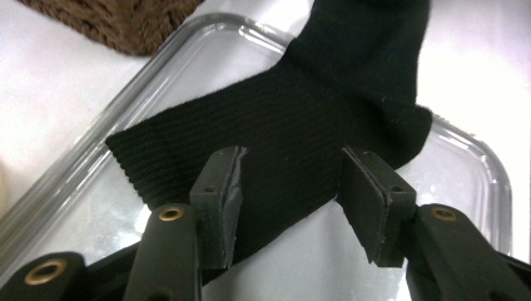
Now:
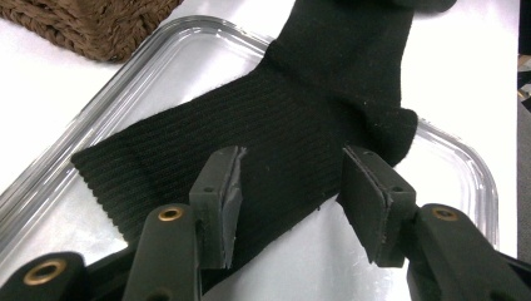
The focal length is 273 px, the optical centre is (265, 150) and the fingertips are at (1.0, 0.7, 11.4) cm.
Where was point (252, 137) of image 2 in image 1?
[272, 128]
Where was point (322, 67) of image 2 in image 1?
[341, 63]
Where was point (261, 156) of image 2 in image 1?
[277, 147]
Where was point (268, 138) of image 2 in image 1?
[287, 130]
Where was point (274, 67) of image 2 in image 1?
[295, 63]
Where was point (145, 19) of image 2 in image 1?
[172, 15]
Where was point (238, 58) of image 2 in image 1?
[259, 54]
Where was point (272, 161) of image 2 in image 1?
[284, 154]
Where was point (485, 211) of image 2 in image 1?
[498, 207]
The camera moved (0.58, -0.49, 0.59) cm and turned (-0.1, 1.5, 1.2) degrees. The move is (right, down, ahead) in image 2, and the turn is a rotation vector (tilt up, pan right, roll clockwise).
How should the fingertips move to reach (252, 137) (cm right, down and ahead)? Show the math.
In image 1: (272, 128)
Lens distortion: small
Without the rotation = (272, 128) rotated by (0.1, -1.5, -1.2) degrees = (264, 127)
Parallax in x = 264 - 252 = 12 px
Pixels from centre = 264 - 265 = -1 px
Depth = (focal length · move right - pixels from centre · move ahead) / parallax = (273 · 0.58 - (-1) · 0.59) / 12 = (158.34 - (-0.59)) / 12 = 158.93 / 12 = 13.2 cm
Right of the camera = (x - centre x) · depth / focal length = (252 - 265) · 13.2 / 273 = -0.6 cm
Down from the camera = (y - centre y) · depth / focal length = (137 - 150) · 13.2 / 273 = -0.6 cm
From the fingertips = (right, down, depth) - fingertips = (-0.6, -0.6, 13.2) - (1.0, 0.7, 11.4) = (-1.6, -1.3, 1.8) cm
Between the fingers? no
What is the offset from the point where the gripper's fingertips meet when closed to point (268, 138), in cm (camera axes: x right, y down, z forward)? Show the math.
In image 1: (287, 130)
Lens distortion: small
Without the rotation = (287, 130) rotated by (0.1, -1.5, -1.2) degrees = (279, 129)
Parallax in x = 279 - 268 = 11 px
Pixels from centre = 279 - 265 = 14 px
Depth = (focal length · move right - pixels from centre · move ahead) / parallax = (273 · 0.58 - 14 · 0.59) / 11 = (158.34 - 8.26) / 11 = 150.08 / 11 = 13.6 cm
Right of the camera = (x - centre x) · depth / focal length = (268 - 265) · 13.6 / 273 = 0.1 cm
Down from the camera = (y - centre y) · depth / focal length = (138 - 150) · 13.6 / 273 = -0.6 cm
From the fingertips = (right, down, depth) - fingertips = (0.1, -0.6, 13.6) - (1.0, 0.7, 11.4) = (-0.9, -1.3, 2.2) cm
Between the fingers? no
